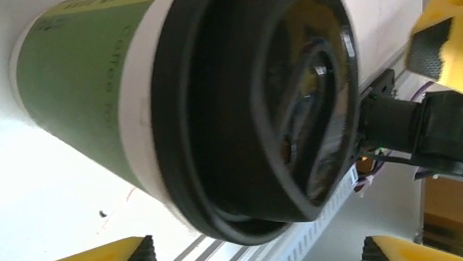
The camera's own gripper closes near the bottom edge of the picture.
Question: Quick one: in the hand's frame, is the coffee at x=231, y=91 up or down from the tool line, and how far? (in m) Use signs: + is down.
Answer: -0.037

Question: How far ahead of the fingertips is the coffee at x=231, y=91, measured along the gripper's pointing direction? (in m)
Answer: 0.012

